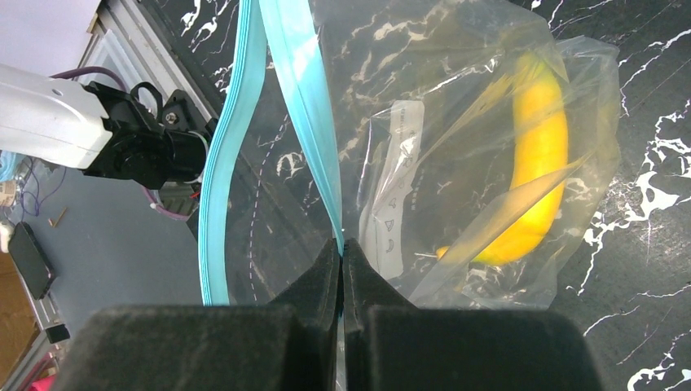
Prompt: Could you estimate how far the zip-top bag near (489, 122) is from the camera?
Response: 29.8 cm.

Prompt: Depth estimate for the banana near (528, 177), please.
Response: 28.3 cm.

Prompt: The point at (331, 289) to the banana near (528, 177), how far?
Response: 24.7 cm.

